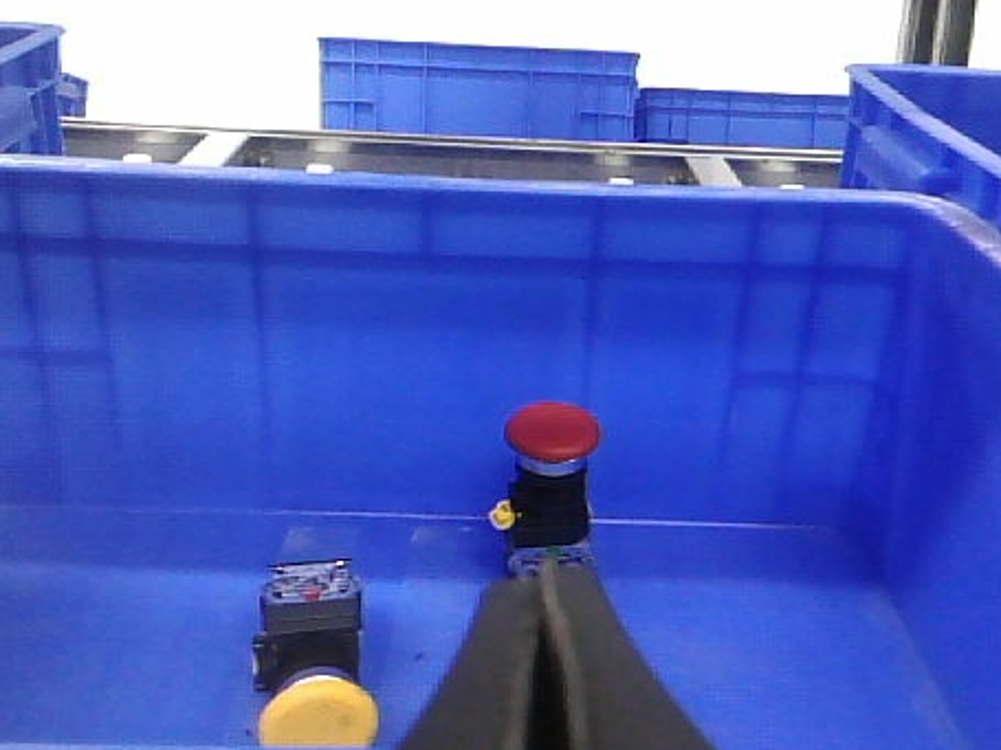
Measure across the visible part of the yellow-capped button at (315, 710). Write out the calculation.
True size: about 3.4 cm
Edge pixels: (262, 710), (379, 710)
Size in pixels = 379 - 262 = 117 px
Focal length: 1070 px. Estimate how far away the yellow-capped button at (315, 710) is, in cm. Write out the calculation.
Depth = focal length * true size / size in pixels = 1070 * 3.4 / 117 = 31.1 cm
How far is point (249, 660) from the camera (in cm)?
37.2
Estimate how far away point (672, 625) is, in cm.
41.2
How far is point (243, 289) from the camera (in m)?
0.41
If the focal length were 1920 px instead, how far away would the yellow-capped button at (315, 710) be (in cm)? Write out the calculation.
Depth = focal length * true size / size in pixels = 1920 * 3.4 / 117 = 55.8 cm
